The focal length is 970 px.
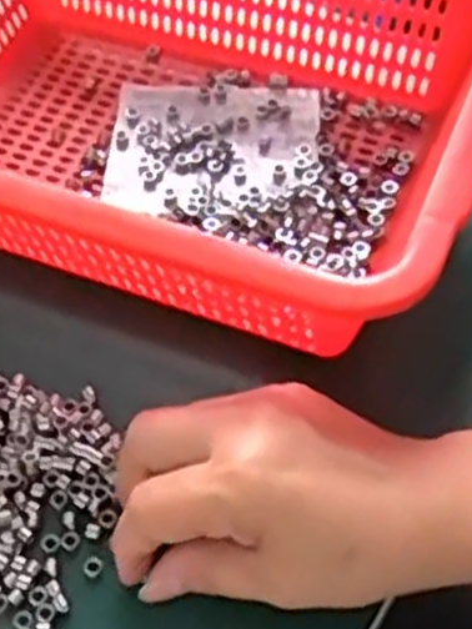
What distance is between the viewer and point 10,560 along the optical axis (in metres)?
0.384

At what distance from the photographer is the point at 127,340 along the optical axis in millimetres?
448

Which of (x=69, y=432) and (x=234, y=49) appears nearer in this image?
(x=69, y=432)

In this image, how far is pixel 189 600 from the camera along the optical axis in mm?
371

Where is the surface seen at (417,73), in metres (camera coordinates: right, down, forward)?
(0.094, -0.126, 0.513)

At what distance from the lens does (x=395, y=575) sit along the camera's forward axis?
13.43 inches

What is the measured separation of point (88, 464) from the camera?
410 mm

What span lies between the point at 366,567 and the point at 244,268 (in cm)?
11.4

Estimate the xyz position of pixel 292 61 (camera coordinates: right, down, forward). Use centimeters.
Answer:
(3.1, -13.8, 53.5)

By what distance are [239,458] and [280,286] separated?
63 mm

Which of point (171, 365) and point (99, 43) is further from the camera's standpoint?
point (99, 43)

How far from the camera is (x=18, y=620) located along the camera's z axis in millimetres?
372

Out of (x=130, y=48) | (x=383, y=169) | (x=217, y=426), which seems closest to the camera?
(x=217, y=426)

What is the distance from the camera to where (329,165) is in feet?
1.631

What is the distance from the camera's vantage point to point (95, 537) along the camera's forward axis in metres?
0.393

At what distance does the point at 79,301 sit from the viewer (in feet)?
1.502

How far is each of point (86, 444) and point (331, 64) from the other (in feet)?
0.822

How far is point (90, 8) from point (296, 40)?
0.127 metres

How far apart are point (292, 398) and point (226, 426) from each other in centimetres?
3.2

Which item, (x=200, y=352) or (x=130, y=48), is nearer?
(x=200, y=352)

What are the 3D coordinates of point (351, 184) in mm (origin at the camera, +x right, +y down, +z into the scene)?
(58, -65, 491)

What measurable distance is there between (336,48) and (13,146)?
0.182 meters

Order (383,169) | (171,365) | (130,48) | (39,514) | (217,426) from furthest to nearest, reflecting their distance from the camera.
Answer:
(130,48) → (383,169) → (171,365) → (39,514) → (217,426)
